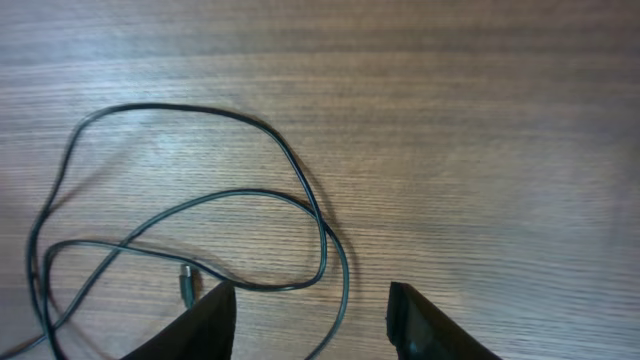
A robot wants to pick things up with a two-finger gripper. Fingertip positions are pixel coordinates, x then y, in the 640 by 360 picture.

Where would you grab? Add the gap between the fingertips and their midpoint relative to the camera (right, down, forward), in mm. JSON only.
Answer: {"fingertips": [[166, 284], [211, 285]], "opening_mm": 31, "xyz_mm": [-84, 70, 213]}

